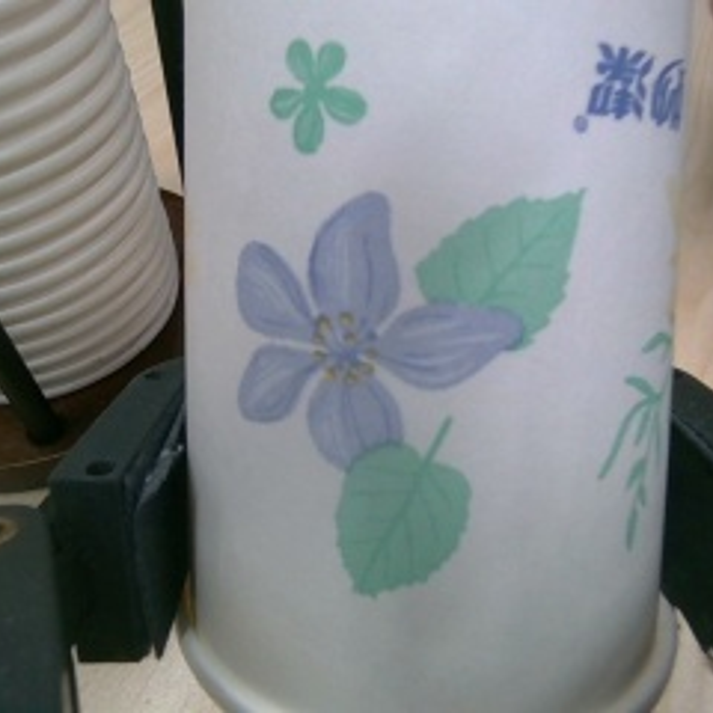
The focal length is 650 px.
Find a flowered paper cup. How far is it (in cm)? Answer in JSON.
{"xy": [435, 144], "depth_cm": 4.7}
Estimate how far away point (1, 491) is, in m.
0.146
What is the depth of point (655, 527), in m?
0.060
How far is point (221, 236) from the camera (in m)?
0.056
